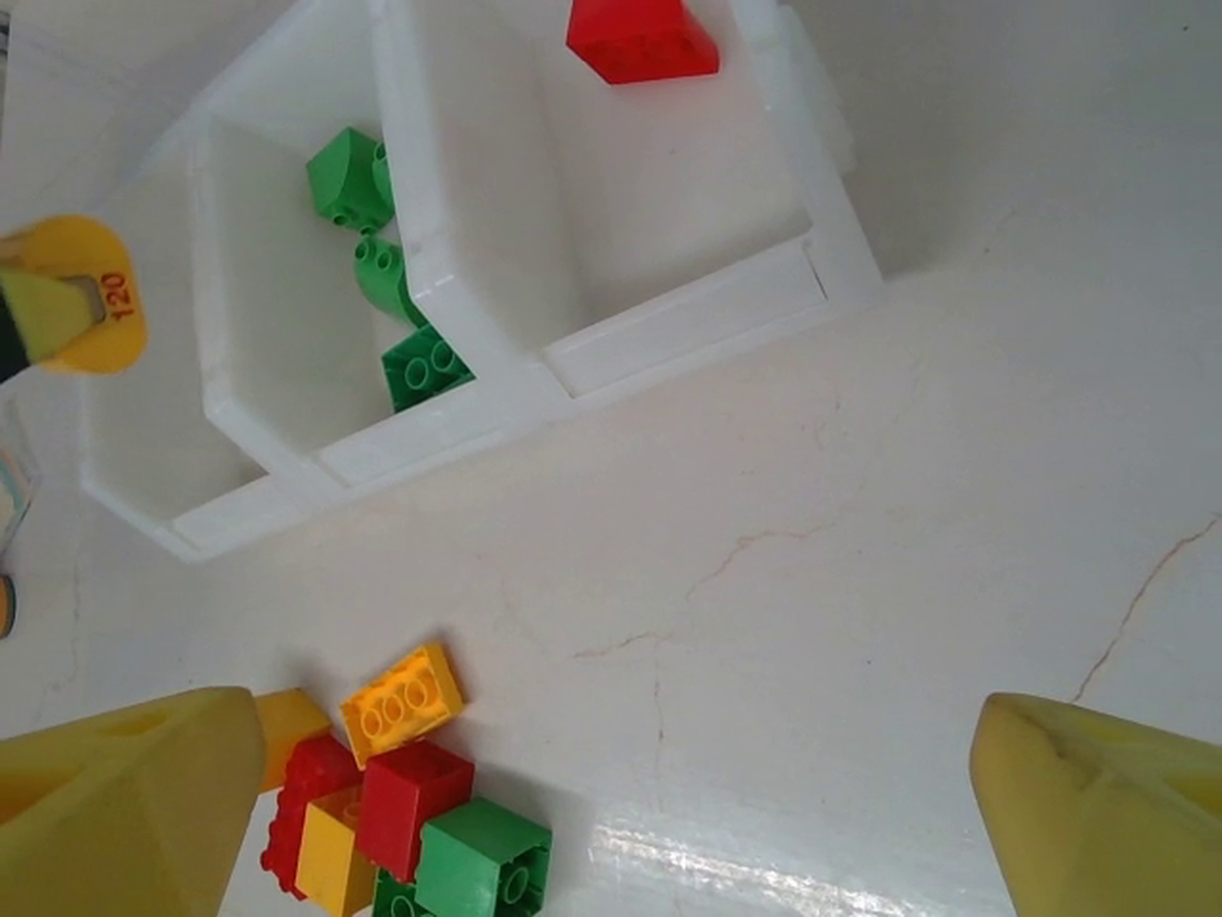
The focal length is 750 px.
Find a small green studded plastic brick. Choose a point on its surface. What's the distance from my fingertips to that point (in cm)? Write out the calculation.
Where the fingertips would meet: at (618, 726), depth ≈ 9.4 cm
Small green studded plastic brick: at (485, 854), depth ≈ 26.7 cm
Forward = object depth − fingertip depth = 26.7 − 9.4 = 17.3 cm
Right of the fingertips ≈ -4.5 cm
Down from the fingertips ≈ 10.8 cm
Distance = √(forward² + right² + down²) = √(17.3² + (-4.5)² + 10.8²) = 20.9 cm
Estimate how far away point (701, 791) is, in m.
0.258
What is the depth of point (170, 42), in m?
0.501
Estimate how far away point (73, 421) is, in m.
0.540
